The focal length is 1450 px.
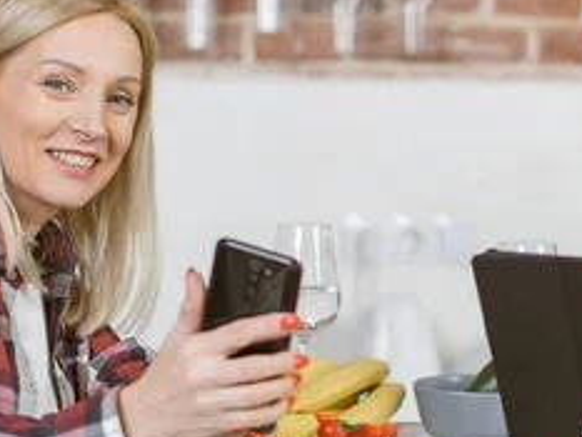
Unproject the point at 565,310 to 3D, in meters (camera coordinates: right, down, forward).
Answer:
(0.24, 0.08, 1.25)

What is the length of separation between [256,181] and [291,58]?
0.28 meters

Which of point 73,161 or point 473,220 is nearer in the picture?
point 73,161

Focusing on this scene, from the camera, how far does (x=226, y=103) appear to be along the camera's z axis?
299cm

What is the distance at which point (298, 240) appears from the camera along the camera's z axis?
1.77 m

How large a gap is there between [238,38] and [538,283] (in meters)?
1.89

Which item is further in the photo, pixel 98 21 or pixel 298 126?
pixel 298 126

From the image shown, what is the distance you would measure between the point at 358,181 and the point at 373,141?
3.4 inches

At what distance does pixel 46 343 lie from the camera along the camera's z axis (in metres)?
1.78

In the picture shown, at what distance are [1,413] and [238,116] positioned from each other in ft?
5.12

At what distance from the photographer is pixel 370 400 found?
1.89 meters

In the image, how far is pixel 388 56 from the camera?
3.06 metres

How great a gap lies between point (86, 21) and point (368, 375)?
23.3 inches

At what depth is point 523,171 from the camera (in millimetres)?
2946

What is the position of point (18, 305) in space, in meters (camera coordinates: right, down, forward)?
(-0.32, 0.10, 1.75)

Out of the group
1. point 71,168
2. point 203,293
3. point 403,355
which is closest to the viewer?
point 203,293

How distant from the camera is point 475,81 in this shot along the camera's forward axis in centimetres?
297

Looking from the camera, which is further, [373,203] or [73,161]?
[373,203]

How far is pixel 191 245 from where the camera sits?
3.01 meters

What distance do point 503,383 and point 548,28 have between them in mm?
1749

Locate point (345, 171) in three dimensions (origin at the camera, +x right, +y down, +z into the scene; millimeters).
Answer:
(113, -97, 2977)

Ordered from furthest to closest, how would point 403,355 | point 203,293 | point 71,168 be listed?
point 403,355, point 71,168, point 203,293

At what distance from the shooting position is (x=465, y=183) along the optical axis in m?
2.96
